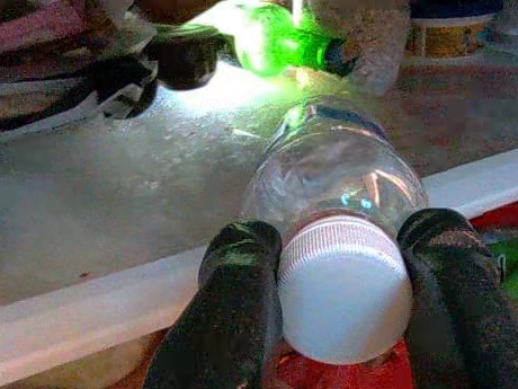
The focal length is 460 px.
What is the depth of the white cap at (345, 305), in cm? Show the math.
Real span ≈ 3.0 cm
Edge pixels: (345, 215), (345, 363)
Apparent span = 363 - 215 = 148 px
Distance = focal length * real span / apparent span = 460 * 3.0 / 148 = 9.3 cm
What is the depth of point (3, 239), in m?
0.24
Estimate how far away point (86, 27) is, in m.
0.31
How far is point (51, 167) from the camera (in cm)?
29.8
